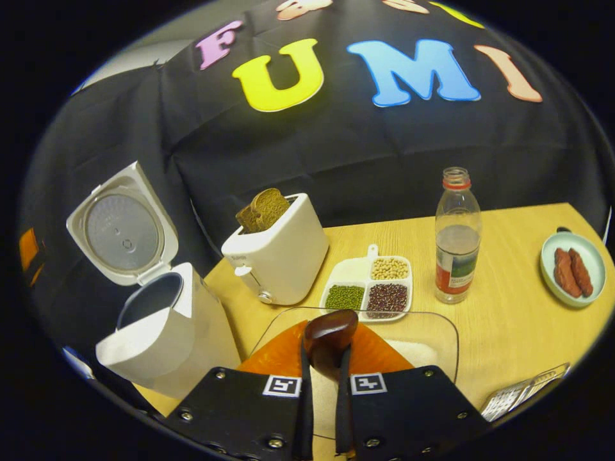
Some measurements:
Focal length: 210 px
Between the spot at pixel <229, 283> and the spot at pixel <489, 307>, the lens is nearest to the spot at pixel <489, 307>.
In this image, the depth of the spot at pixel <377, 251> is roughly 423 mm.
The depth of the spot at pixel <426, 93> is 371 mm.
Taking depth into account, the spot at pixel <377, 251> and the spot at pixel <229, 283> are 403 mm apart.
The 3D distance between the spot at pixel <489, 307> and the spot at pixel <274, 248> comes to 360 mm.
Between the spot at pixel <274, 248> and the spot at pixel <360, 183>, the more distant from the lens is the spot at pixel <360, 183>.
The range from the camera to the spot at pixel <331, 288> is 379 mm.
